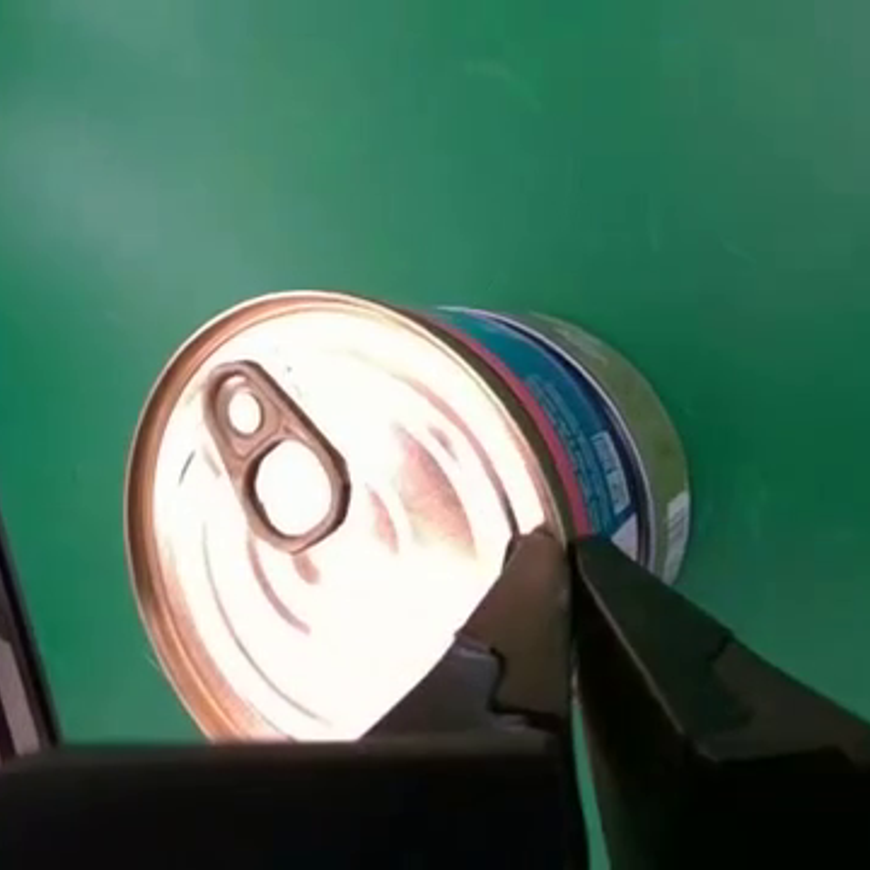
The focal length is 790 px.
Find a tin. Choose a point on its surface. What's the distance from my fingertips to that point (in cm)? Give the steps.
Where the fingertips would meet: at (577, 567), depth ≈ 10.9 cm
Tin: at (373, 436), depth ≈ 10.8 cm
Forward = object depth − fingertip depth = 10.8 − 10.9 = -0.1 cm
Right of the fingertips ≈ -2.8 cm
Down from the fingertips ≈ -1.8 cm
Straight-line distance = √(forward² + right² + down²) = √((-0.1)² + (-2.8)² + (-1.8)²) = 3.3 cm
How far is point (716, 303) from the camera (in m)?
0.156
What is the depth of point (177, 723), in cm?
24.4
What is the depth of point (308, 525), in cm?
11.3
